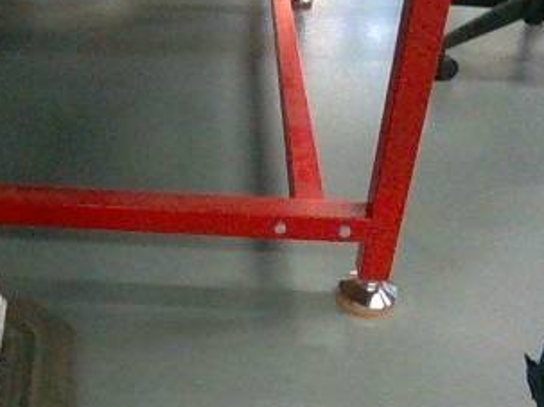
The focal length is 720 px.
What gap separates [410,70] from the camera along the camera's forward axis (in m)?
0.812

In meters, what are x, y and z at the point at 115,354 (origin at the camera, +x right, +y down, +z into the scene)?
(-0.195, 0.188, 0.881)

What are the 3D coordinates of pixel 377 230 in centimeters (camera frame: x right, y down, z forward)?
(12.9, 3.4, 93.1)

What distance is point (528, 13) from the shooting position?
1.756m

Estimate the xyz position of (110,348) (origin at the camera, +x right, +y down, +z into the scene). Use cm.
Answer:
(-20.3, 18.3, 88.6)

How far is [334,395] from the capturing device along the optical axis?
86.6 centimetres

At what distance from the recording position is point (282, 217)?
3.020ft

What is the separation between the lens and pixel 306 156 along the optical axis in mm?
1052

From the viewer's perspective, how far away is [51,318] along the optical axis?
88.5 cm

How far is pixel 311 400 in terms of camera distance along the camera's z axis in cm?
85.4

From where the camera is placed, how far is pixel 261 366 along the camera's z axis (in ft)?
2.927

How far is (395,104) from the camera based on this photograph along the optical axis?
0.836 metres
